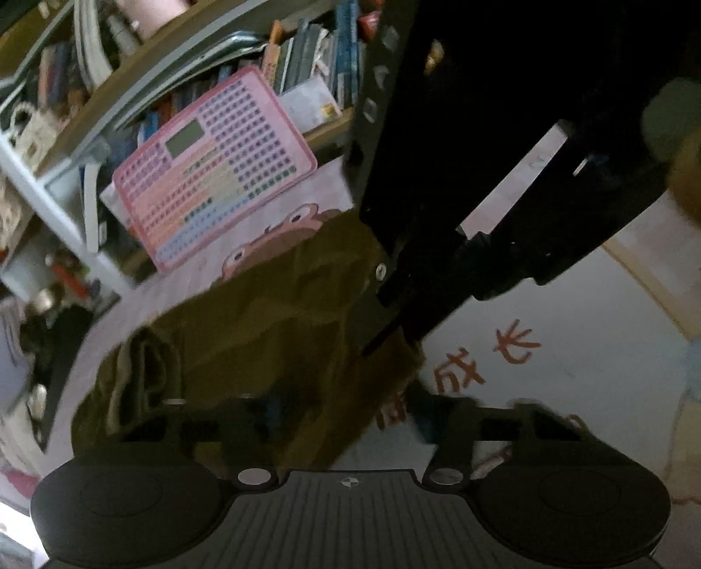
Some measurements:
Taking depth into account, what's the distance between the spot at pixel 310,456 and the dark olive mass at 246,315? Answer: 14.1 centimeters
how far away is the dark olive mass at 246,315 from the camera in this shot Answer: 27.0 centimeters
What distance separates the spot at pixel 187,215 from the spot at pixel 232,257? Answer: 14.0 centimeters
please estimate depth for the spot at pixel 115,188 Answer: 43.1 centimeters
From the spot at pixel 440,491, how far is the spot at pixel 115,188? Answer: 60.6 centimeters
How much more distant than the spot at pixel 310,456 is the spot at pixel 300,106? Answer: 28.0 centimeters
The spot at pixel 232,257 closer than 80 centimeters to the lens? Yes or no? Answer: yes
